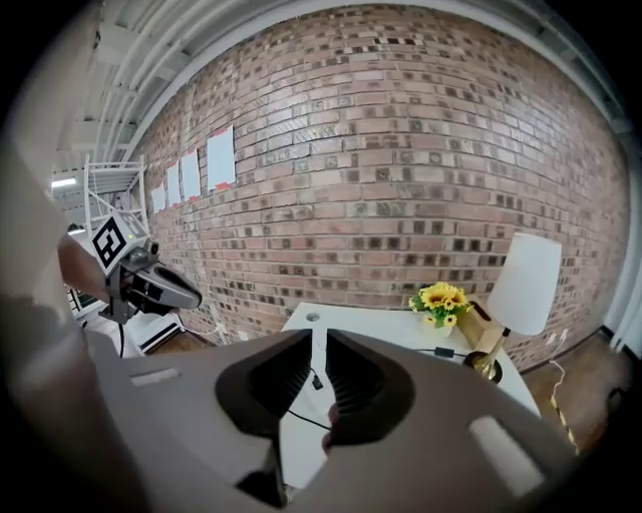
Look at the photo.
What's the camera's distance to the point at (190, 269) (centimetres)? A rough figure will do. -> 92cm
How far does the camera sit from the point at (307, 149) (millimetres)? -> 498mm
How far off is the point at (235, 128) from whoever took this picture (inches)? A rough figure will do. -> 21in
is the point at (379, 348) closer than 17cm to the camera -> Yes
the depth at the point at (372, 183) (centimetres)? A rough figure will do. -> 48cm
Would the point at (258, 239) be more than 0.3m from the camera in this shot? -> Yes
